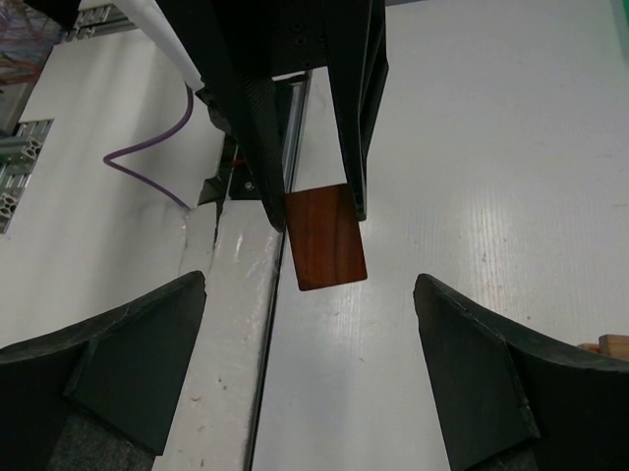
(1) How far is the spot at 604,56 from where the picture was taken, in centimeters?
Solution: ~49.1cm
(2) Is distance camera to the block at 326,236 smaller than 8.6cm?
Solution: nope
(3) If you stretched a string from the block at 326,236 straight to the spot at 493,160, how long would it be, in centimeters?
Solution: ~38.8cm
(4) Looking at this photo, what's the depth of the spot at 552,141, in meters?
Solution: ~0.464m
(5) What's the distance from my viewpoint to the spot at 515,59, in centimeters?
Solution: ~52.5cm
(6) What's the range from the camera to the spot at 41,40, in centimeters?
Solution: ~162.5cm
